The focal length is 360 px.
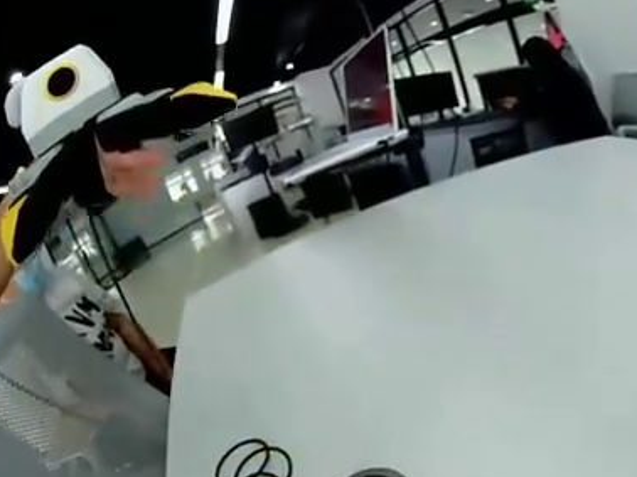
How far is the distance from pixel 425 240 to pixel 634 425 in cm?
32.7

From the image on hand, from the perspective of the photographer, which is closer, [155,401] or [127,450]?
[127,450]

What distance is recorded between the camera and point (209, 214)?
5006 millimetres

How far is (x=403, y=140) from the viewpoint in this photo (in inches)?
29.77

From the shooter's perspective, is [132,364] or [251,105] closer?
[132,364]

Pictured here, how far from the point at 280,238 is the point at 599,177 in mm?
3214

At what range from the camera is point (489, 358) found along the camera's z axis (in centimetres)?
20.1

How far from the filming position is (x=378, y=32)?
2.143 ft

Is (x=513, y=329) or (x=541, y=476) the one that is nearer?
(x=541, y=476)

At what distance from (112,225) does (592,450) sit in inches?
225.44

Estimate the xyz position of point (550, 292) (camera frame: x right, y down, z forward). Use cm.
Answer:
(18.3, 3.6, 23.8)

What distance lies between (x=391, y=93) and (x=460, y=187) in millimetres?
233

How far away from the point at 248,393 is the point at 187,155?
5.256 metres

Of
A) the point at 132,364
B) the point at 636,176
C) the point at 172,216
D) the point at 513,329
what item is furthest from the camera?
the point at 172,216

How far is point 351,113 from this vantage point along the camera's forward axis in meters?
0.921

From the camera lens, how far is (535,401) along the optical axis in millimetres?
154

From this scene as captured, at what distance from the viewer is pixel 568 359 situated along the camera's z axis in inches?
6.69

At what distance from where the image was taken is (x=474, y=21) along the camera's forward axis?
10.225 ft

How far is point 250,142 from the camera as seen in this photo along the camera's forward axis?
11.318 ft

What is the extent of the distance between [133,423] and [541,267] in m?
0.403

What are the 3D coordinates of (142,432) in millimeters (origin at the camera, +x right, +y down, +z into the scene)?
(-172, 161, 264)

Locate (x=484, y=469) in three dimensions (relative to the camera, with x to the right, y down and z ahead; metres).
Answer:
(0.077, 0.109, 0.130)

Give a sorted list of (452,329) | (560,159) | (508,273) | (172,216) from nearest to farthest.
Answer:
(452,329) < (508,273) < (560,159) < (172,216)
